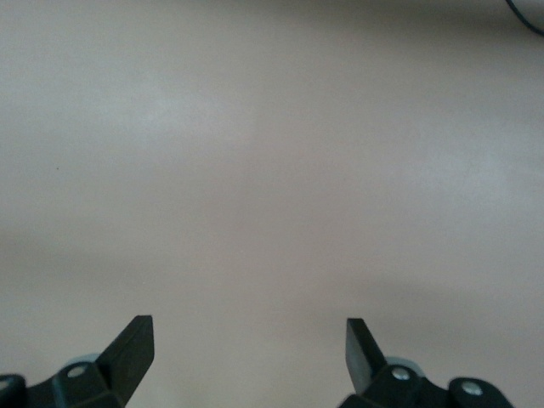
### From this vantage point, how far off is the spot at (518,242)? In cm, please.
57.4 cm

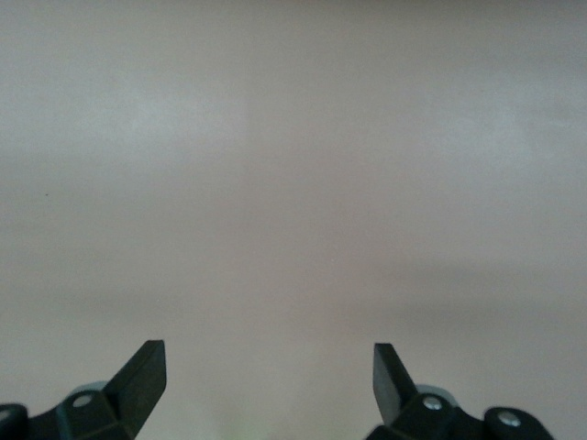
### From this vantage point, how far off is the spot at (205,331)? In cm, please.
63.0 cm

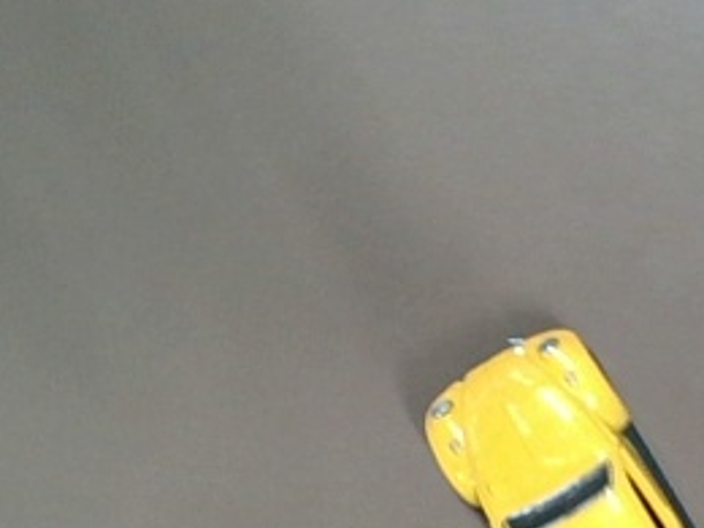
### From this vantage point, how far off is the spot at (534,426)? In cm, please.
23.7 cm

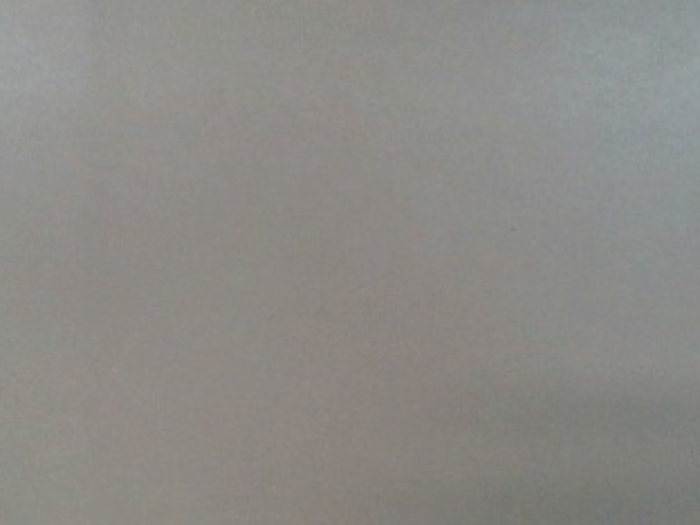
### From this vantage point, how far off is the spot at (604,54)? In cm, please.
60.4 cm

